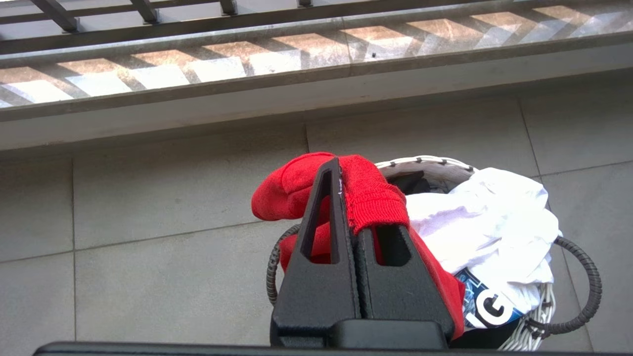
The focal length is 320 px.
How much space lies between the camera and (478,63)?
2.411 ft

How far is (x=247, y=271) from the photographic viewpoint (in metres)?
0.75

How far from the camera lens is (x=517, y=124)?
0.89m

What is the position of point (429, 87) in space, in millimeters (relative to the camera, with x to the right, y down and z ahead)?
(277, -237, 790)

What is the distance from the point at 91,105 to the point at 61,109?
0.06 meters

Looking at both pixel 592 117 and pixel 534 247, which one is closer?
pixel 534 247

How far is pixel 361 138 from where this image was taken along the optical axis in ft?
2.79

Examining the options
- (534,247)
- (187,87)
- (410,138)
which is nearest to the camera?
(534,247)

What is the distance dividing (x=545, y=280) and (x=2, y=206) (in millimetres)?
1109

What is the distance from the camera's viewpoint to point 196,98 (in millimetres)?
664

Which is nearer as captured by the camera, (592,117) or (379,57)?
(379,57)

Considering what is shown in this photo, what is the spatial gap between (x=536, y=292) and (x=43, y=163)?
1063 millimetres

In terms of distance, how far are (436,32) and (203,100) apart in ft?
1.68

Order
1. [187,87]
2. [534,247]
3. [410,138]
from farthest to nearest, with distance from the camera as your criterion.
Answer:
[410,138], [187,87], [534,247]

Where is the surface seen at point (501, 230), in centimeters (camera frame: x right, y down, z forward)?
(27.5, 7.1, 47.7)

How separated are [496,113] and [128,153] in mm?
986

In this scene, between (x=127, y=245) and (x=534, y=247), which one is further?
(x=127, y=245)

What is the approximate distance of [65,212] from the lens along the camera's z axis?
0.76 metres

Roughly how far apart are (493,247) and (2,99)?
893 mm

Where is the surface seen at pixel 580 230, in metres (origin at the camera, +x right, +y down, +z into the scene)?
(0.694, 0.125, 0.840)

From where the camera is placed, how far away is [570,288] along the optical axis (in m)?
0.82

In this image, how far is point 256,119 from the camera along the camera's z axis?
78.9 cm

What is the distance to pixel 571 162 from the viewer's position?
876 millimetres
